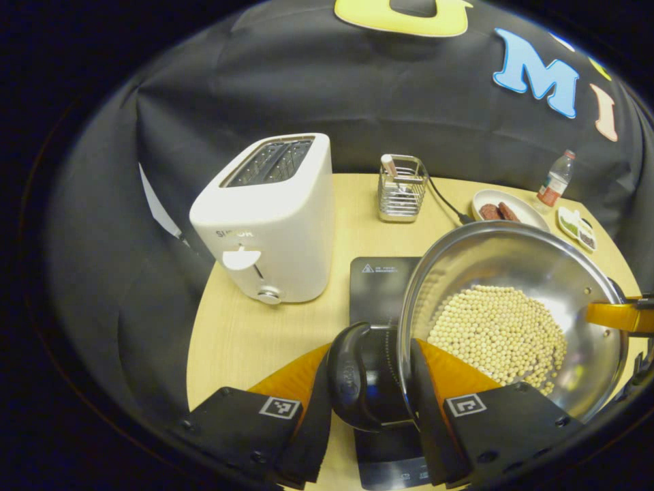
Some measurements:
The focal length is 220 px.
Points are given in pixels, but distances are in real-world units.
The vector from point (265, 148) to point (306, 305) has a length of 26.0 centimeters.
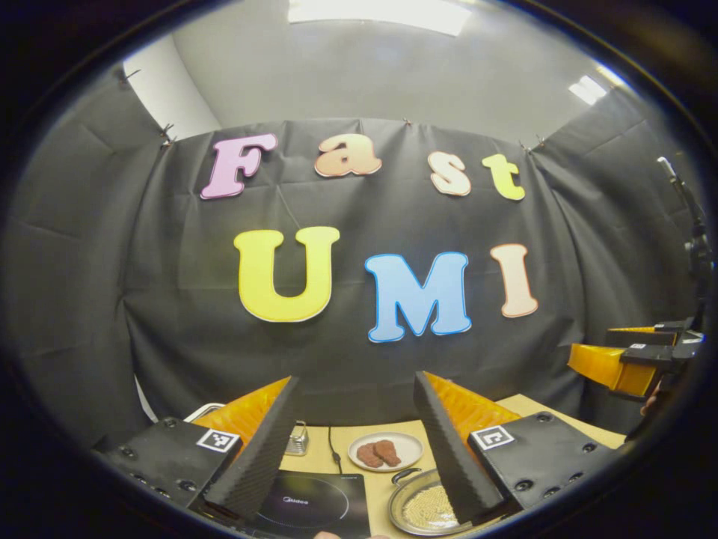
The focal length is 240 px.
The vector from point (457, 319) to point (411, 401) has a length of 37.1 centimeters.
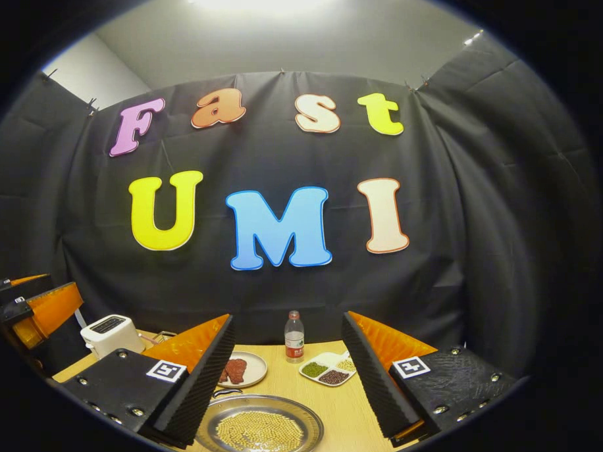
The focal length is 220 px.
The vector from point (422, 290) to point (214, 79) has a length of 133.6 centimeters.
